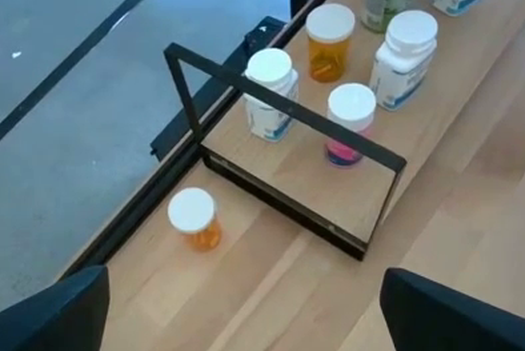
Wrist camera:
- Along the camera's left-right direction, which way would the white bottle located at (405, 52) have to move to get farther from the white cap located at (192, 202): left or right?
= right
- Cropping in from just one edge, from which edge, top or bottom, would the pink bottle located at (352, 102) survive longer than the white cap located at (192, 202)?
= bottom
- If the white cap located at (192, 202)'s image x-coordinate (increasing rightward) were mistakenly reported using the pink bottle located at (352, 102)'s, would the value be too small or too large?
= too large
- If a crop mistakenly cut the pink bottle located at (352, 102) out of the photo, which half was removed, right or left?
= right
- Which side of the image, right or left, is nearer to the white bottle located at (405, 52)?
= right
